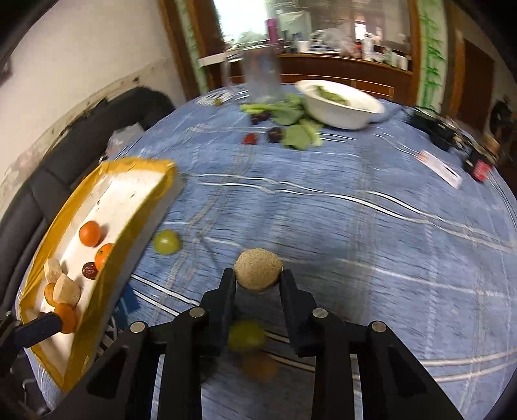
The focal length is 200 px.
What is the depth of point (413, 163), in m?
0.21
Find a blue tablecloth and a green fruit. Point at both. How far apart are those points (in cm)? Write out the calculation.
Blue tablecloth: pixel (355, 200), depth ≈ 18.0 cm
Green fruit: pixel (166, 241), depth ≈ 16.6 cm
Gap across the image ≈ 18.4 cm
Depth gap = 18.0 − 16.6 = 1.4 cm
Total distance = √(gap across the image² + depth gap²) = √(18.4² + 1.4²) = 18.5 cm
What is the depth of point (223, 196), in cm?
21.3
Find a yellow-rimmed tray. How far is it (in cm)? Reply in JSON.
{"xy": [139, 232], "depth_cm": 17.0}
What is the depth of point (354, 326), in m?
0.07
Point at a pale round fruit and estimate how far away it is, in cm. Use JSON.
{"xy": [258, 267], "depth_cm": 11.6}
